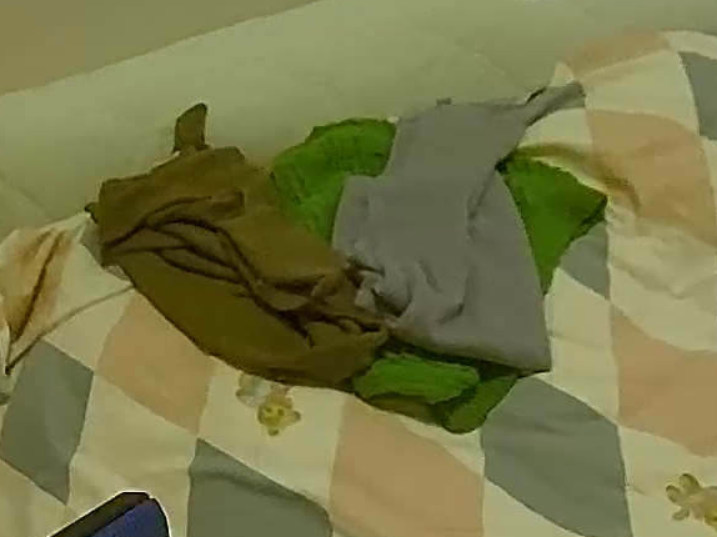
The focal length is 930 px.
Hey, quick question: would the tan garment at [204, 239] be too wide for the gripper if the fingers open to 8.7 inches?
no
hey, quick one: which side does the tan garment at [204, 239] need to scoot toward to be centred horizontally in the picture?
right
